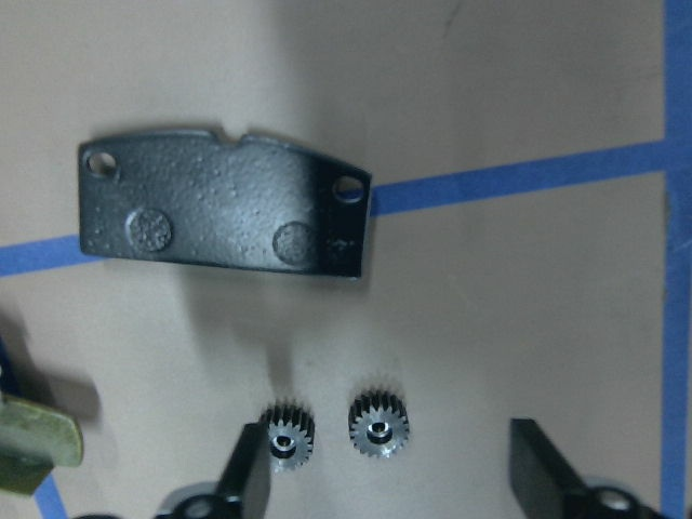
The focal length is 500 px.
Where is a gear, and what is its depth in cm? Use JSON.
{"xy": [378, 418], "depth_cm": 18.4}
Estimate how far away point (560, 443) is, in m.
0.133
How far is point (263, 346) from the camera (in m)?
0.179
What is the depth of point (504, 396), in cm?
18.7
